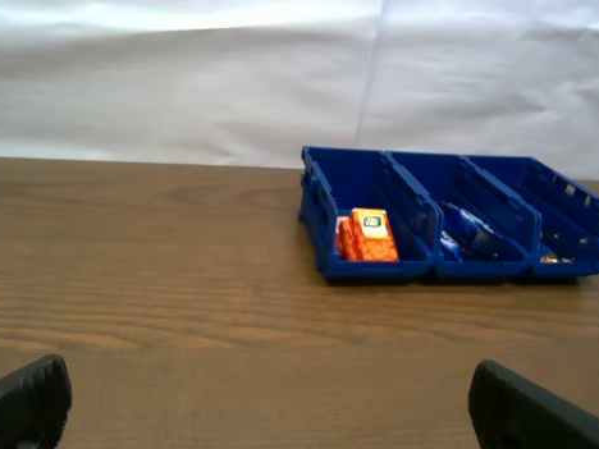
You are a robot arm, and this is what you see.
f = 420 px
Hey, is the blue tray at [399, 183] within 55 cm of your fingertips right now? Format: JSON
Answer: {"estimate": true}
